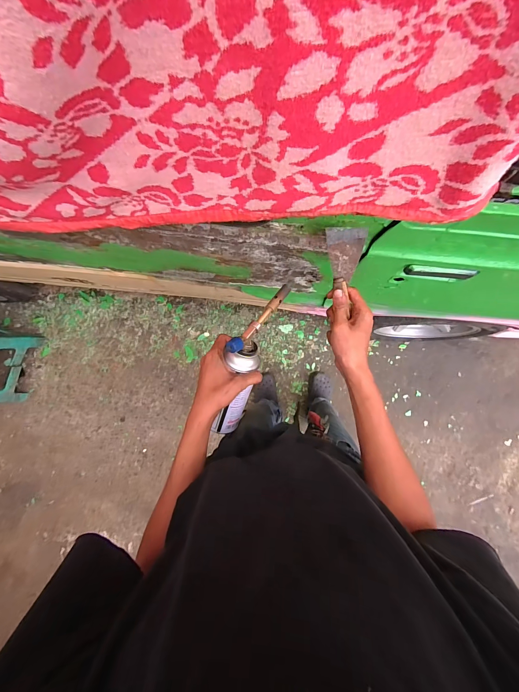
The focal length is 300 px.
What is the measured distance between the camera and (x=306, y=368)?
4.580 feet

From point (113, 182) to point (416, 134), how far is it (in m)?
0.360

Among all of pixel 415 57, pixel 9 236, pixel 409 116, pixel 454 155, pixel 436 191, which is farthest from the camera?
pixel 9 236

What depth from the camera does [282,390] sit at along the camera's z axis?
139.8 cm

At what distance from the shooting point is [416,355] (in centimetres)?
138.3

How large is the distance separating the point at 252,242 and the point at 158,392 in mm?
1083

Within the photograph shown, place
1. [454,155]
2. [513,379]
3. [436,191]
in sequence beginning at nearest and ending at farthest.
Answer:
[454,155] → [436,191] → [513,379]

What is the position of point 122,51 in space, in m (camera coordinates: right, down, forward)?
(-0.111, -0.238, 0.243)

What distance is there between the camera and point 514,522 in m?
1.391

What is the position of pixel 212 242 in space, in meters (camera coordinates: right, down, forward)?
(-0.085, -0.186, 0.540)

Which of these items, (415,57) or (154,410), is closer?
(415,57)

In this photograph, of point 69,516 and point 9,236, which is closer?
point 9,236

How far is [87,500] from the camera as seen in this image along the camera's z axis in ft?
4.653

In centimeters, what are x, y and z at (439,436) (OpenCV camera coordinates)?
(82.7, 41.6, 137.9)

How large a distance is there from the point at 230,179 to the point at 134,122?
0.381ft

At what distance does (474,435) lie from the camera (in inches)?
54.45

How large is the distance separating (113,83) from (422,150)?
11.86 inches

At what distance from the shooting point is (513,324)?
92.8 centimetres

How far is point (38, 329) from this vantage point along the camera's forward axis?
143.6 cm

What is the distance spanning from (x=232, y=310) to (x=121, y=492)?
994 millimetres

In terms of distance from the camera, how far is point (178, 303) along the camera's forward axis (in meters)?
1.427

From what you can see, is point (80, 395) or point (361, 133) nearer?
point (361, 133)

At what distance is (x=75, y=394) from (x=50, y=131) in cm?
139.9
